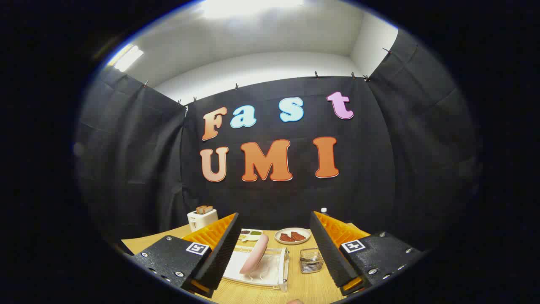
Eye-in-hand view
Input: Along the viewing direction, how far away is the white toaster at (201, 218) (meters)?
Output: It's roughly 0.594 m from the lens.
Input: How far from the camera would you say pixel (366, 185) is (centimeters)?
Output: Pixel (366, 185) sits about 75.5 cm away.
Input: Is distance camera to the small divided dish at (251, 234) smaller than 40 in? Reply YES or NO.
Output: YES
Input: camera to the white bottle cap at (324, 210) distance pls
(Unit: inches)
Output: I'd say 25.2 in.
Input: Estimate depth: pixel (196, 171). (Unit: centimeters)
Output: Looks like 103.7 cm.
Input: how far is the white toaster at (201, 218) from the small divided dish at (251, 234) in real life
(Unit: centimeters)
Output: 29.9 cm
